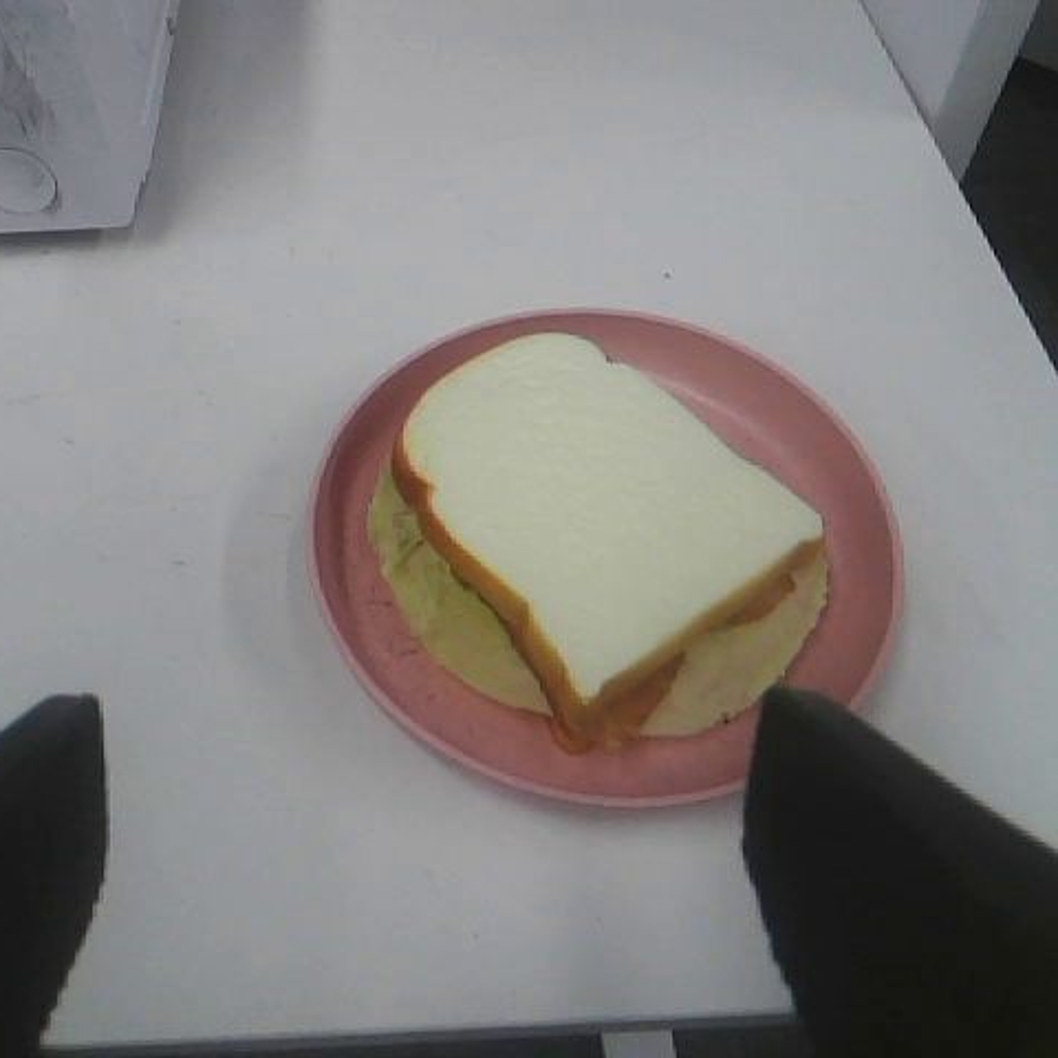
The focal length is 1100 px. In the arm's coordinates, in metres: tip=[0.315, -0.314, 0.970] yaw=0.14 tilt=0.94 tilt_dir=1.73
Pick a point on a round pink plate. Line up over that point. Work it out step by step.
Round pink plate: at (386, 640)
Spot straight below the gripper: (424, 1045)
Error right in the image ≈ -0.013 m
Error up in the image ≈ 0.130 m
Image right, in the arm's axes = (cos(yaw), sin(yaw)) = (cos(0.14), sin(0.14)) = (0.990, 0.140)
Image up, in the arm's axes = (-sin(yaw), cos(yaw)) = (-0.140, 0.990)
Move = error right × image right + error up × image up = -0.013 × (0.990, 0.140) + 0.130 × (-0.140, 0.990) = (-0.031, 0.127) m
Target = tip + move = (0.315, -0.314) + (-0.031, 0.127) = (0.284, -0.187) m
Distance to move = √((-0.031)² + 0.127²) = 0.131 m
Lined up before moving (within 0.02 m)? 0.131 ≥ 0.02, so no
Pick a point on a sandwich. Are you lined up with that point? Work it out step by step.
Sandwich: at (605, 519)
Spot straight below the gripper: (424, 1045)
Error right in the image ≈ 0.061 m
Error up in the image ≈ 0.152 m
Image right, in the arm's axes = (cos(yaw), sin(yaw)) = (cos(0.14), sin(0.14)) = (0.990, 0.140)
Image up, in the arm's axes = (-sin(yaw), cos(yaw)) = (-0.140, 0.990)
Move = error right × image right + error up × image up = 0.061 × (0.990, 0.140) + 0.152 × (-0.140, 0.990) = (0.039, 0.159) m
Target = tip + move = (0.315, -0.314) + (0.039, 0.159) = (0.354, -0.155) m
Distance to move = √(0.039² + 0.159²) = 0.164 m
Lined up (within 0.02 m)? 0.164 ≥ 0.02, so no
